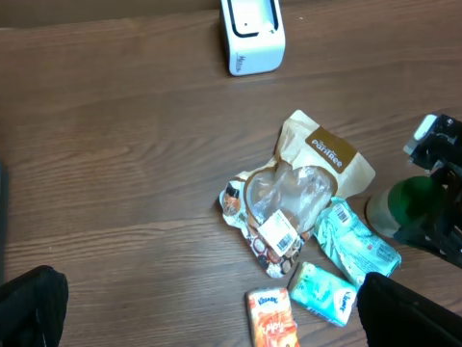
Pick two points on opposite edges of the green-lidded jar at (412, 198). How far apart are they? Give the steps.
True span ~ 9.6 cm
Edges: (369, 223), (438, 184)
Span in pixels = sqrt((438 - 369)**2 + (223 - 184)**2) = 79 px
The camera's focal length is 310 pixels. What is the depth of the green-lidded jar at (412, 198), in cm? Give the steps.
Distance = focal length * true span / span in pixels = 310 * 9.6 / 79 = 37.7 cm
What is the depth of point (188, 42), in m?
0.544
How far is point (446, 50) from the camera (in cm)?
55.8
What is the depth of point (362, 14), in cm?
57.9
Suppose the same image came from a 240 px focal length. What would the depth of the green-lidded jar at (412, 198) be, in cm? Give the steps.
Distance = focal length * true span / span in pixels = 240 * 9.6 / 79 = 29.2 cm
